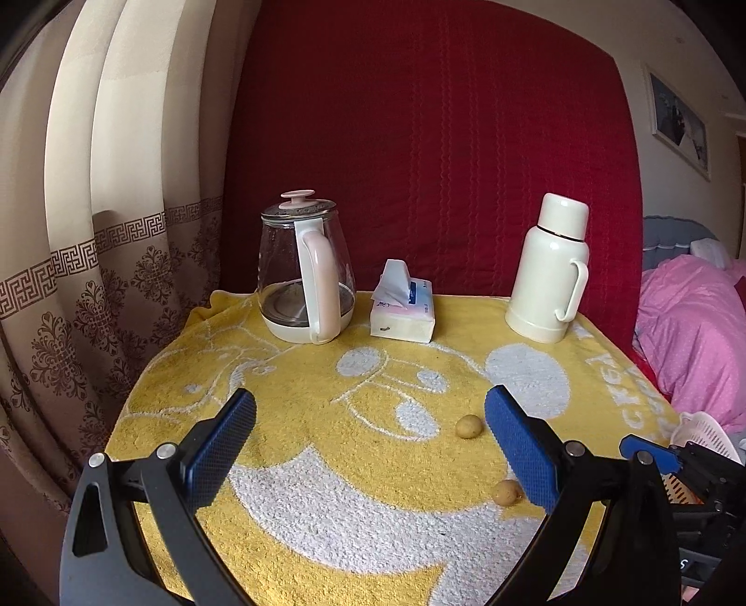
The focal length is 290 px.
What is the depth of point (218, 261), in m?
0.914
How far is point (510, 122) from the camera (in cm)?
78.1
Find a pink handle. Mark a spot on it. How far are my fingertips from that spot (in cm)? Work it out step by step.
Where the fingertips would meet: pixel (369, 382), depth ≈ 13.1 cm
Pink handle: pixel (325, 320), depth ≈ 34.3 cm
Forward = object depth - fingertip depth = 34.3 - 13.1 = 21.2 cm
Right of the fingertips ≈ -5.4 cm
Down from the fingertips ≈ -1.9 cm
Distance = √(forward² + right² + down²) = √(21.2² + (-5.4)² + (-1.9)²) = 22.0 cm
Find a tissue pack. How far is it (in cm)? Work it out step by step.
Pixel: (410, 320)
Edge pixels: (373, 304), (433, 312)
Span in pixels = √((433 - 373)² + (312 - 304)²) = 61 px
Real span ≈ 8.8 cm
Distance = focal length × real span / span in pixels = 290 × 8.8 / 61 = 41.8 cm
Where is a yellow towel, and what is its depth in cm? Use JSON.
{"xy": [353, 495], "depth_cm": 21.0}
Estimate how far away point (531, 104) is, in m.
0.750
